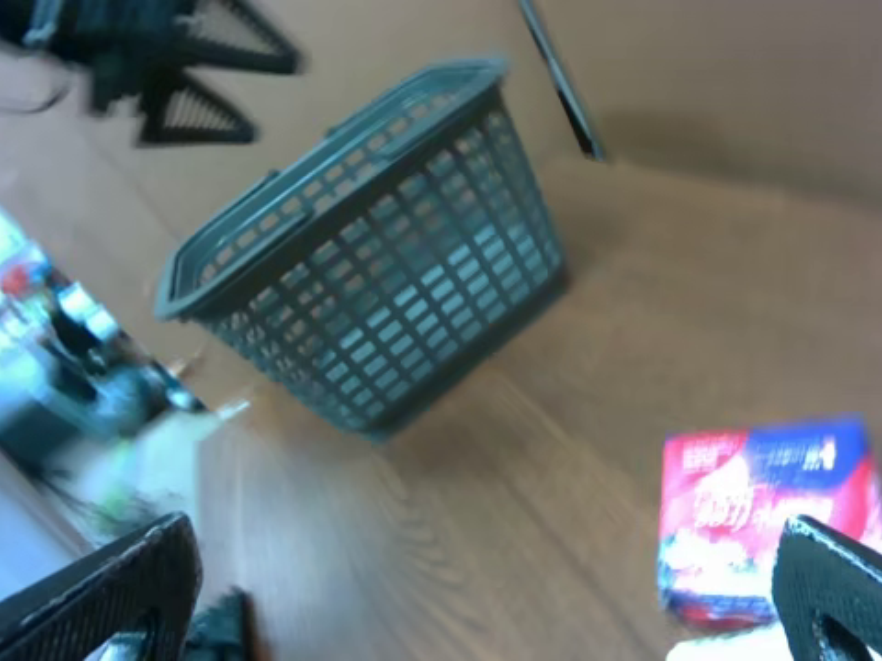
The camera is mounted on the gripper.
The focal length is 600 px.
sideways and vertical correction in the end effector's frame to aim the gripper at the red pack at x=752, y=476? Aligning the claw with the red pack at x=752, y=476 in the tool frame takes 176 millimeters right and 181 millimeters down.
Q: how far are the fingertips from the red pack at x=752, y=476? The Euclidean distance from the gripper fingertips to the red pack at x=752, y=476 is 353 millimeters.
